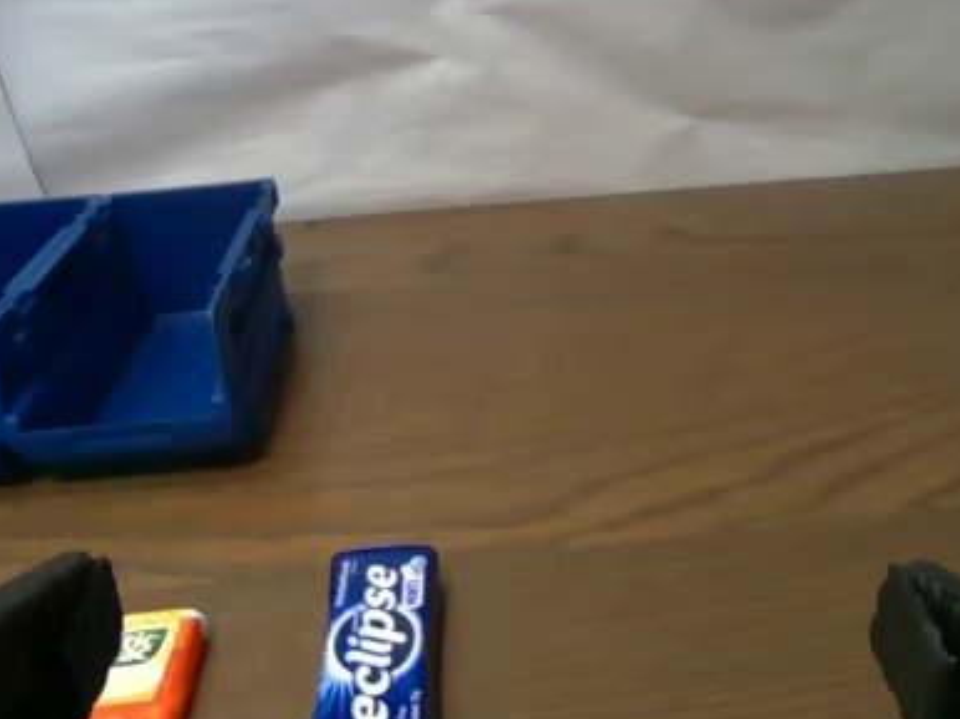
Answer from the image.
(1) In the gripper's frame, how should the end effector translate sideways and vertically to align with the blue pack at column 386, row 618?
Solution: It's 4.0 cm to the left and 13.7 cm down in the gripper's frame.
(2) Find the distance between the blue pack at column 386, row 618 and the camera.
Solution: 26.1 cm or so.
